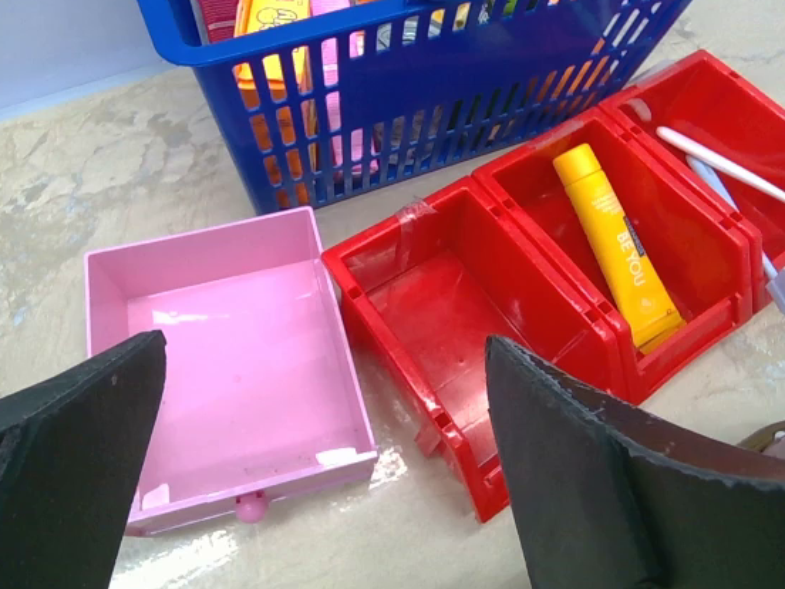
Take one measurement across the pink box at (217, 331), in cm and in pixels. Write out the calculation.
Physical size ~ 18.0 cm
Edge pixels: (196, 230), (257, 520)
Size in pixels = sqrt((257 - 196)**2 + (520 - 230)**2) = 296 px
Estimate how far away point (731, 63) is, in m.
0.55
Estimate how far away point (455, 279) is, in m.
0.42
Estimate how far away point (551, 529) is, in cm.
10.0
